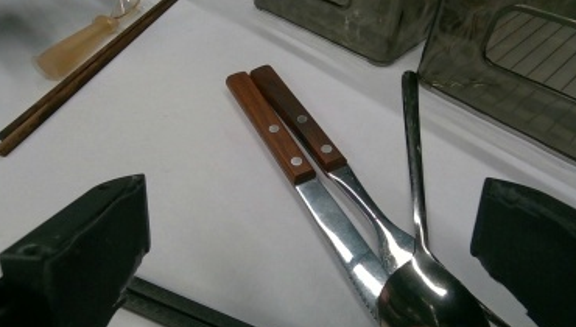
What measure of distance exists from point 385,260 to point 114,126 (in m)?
0.179

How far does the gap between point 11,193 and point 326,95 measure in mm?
192

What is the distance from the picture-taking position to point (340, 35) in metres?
0.247

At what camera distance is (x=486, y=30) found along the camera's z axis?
0.173 meters

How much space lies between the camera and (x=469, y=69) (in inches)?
7.51

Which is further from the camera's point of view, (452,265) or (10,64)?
(10,64)

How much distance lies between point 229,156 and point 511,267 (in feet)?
0.462

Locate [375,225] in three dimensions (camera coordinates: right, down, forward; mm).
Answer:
(40, 28, 157)

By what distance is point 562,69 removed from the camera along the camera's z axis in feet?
0.516

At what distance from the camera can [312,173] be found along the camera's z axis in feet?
0.562

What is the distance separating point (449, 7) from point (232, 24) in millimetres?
176

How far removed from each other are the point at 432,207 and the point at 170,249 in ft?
0.406

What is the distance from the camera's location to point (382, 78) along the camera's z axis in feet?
0.747

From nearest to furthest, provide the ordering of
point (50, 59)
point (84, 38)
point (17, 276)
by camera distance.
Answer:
point (17, 276) < point (50, 59) < point (84, 38)

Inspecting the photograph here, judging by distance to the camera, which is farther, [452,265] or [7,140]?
[7,140]

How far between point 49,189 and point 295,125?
141 mm

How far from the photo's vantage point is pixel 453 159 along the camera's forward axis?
0.591 ft

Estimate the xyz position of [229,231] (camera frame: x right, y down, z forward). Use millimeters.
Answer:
(-28, 32, 159)

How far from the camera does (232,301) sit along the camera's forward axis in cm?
13.8

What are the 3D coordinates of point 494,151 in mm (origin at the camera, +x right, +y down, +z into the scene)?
(110, -6, 183)

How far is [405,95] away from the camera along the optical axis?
0.703 ft

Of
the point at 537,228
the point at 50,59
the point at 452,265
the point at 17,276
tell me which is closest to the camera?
the point at 17,276

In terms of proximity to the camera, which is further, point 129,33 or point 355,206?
point 129,33
